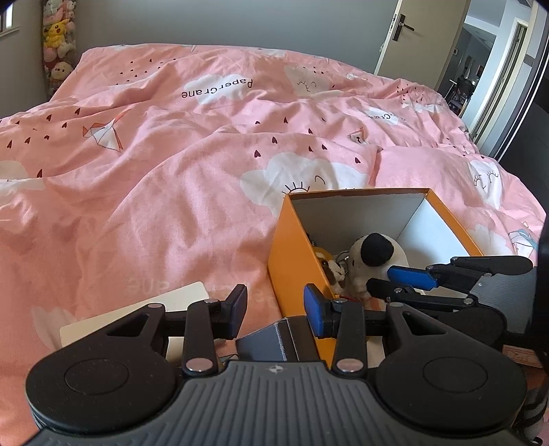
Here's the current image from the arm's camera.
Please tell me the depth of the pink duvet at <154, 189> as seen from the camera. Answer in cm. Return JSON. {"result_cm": 30.2}
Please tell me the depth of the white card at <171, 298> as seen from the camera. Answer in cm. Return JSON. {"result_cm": 21.0}
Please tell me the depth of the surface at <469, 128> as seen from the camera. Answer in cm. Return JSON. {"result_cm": 229.3}
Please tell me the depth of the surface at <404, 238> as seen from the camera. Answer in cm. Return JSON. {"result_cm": 34.9}
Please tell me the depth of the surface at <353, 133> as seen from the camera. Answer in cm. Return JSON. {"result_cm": 54.6}
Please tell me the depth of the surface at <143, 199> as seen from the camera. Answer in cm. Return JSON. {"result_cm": 28.5}
